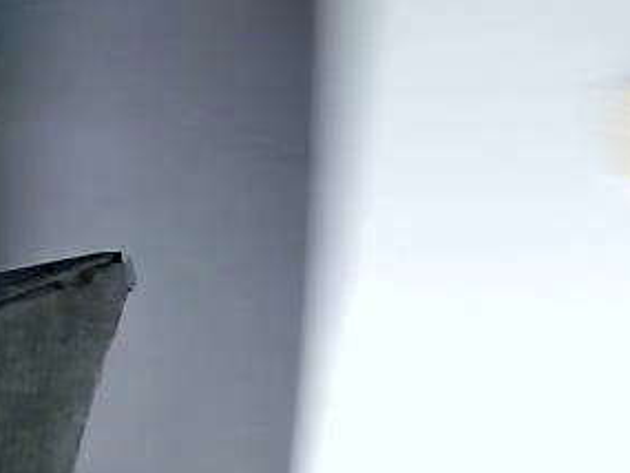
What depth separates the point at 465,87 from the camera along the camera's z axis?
1.208 feet

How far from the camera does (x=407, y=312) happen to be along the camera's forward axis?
39.3 centimetres

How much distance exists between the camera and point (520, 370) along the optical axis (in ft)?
1.056

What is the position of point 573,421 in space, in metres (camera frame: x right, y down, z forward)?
(0.119, 0.086, 0.295)

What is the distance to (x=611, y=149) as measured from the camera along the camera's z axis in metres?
0.293

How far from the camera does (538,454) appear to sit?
310mm

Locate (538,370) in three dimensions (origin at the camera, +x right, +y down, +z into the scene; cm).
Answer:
(10.9, 6.5, 31.3)

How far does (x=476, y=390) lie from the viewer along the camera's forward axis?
0.344m

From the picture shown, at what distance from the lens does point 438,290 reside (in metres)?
0.373

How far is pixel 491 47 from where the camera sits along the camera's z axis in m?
0.354

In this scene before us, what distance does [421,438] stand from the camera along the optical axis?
14.80 inches

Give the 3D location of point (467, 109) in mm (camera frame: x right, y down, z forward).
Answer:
(85, -71, 366)
